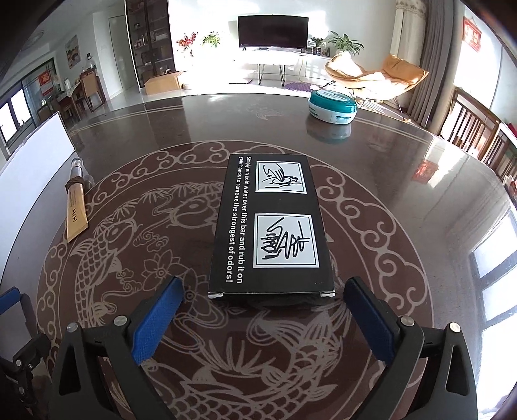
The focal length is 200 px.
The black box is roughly 0.056 m across.
